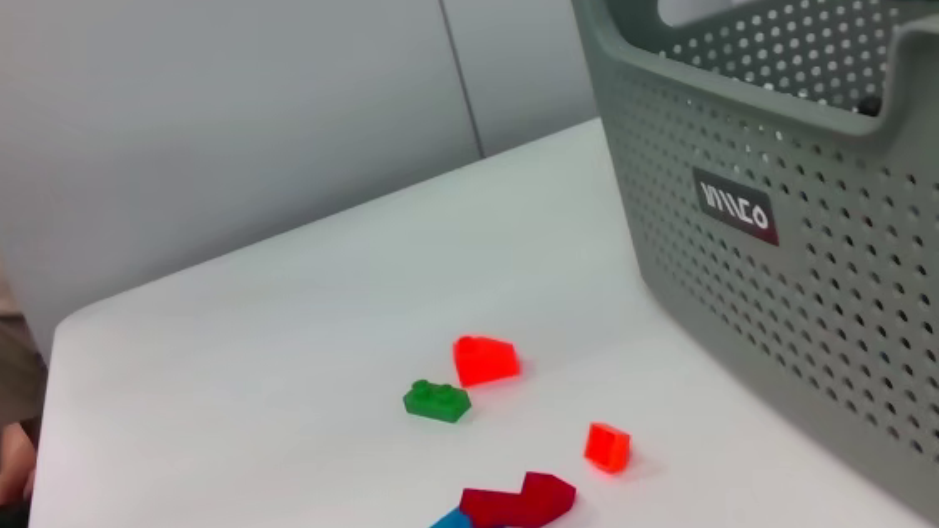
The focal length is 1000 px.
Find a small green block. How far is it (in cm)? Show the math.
Pixel: (445, 403)
Endpoints: (405, 395), (469, 407)
Span in the image = √((469 - 405)² + (407 - 395)²) = 65 px
Physical span ≈ 3.6 cm
Distance from the camera = focal length · physical span / span in the image = 1000 · 3.6 / 65 = 55.4 cm
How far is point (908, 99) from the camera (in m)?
0.290
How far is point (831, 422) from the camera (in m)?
0.401
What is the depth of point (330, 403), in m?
0.558
